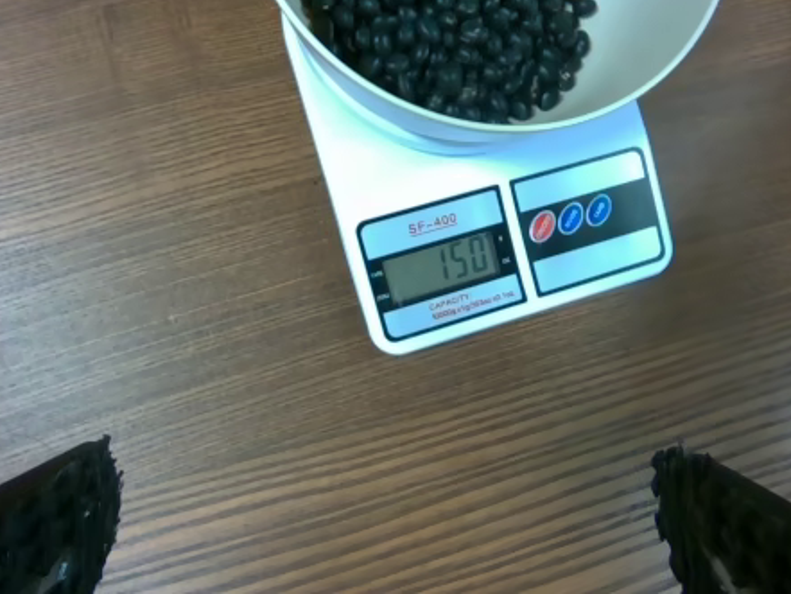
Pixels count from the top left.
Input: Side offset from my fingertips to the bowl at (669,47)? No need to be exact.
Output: right: 9 centimeters
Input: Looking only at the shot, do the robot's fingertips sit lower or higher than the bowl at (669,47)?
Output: lower
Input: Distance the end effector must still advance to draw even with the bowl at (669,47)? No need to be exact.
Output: 14 centimeters
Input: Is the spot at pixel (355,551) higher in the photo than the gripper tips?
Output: no
